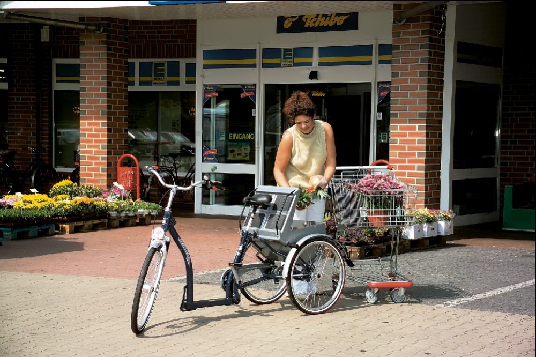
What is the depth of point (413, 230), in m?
10.42
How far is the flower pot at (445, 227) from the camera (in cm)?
1088.3
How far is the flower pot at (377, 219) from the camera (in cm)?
752.0
